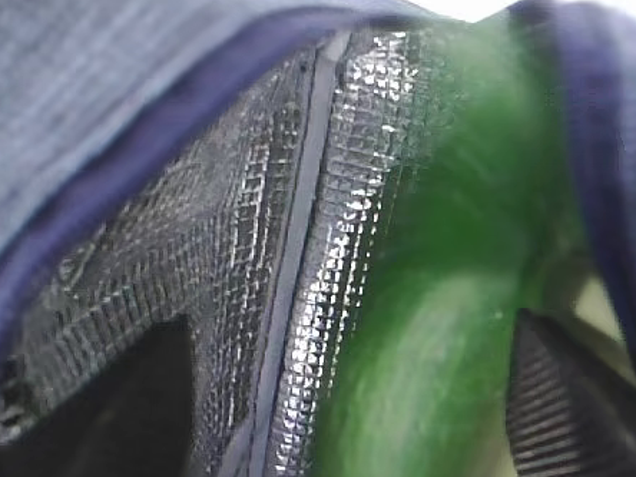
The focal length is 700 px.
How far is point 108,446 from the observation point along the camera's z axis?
86mm

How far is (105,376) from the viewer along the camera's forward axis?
9.8 cm

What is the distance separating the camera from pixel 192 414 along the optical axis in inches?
4.81

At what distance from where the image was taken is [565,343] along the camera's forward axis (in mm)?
102

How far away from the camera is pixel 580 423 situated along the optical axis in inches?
3.47

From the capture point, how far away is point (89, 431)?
0.084m

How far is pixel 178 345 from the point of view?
0.111 m

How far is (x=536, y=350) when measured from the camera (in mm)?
103
